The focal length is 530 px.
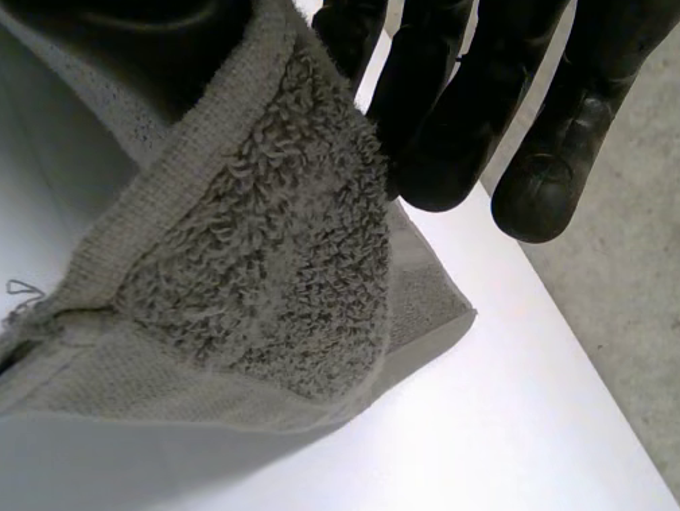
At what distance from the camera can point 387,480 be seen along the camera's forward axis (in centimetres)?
27.7

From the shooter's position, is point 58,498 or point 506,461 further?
point 506,461

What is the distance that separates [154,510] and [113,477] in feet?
0.06

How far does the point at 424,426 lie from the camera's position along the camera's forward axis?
0.32m

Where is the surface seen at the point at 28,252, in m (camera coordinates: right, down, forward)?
(-0.125, -0.001, 0.218)

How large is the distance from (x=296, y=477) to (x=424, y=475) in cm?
9.3

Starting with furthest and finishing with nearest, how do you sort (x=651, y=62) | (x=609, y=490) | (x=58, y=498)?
1. (x=651, y=62)
2. (x=609, y=490)
3. (x=58, y=498)

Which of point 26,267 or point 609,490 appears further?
point 609,490

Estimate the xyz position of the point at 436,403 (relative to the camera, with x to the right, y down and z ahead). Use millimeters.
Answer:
(63, 96, 343)

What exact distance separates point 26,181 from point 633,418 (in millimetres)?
650

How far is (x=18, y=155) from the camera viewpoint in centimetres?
23.5

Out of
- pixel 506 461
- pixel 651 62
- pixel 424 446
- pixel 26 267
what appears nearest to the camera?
pixel 26 267

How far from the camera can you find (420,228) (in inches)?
18.87

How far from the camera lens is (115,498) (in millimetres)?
187

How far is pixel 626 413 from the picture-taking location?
0.61m

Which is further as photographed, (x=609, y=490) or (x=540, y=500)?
(x=609, y=490)

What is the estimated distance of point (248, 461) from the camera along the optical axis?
22.9 cm

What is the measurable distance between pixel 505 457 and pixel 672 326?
333 mm

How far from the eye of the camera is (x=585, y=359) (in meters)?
0.61

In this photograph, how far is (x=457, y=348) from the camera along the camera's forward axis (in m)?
0.40

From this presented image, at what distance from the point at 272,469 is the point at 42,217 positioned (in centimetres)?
14.6

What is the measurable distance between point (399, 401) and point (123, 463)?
0.551 feet

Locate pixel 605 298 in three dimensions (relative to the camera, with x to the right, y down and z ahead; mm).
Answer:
(314, 51, 611)
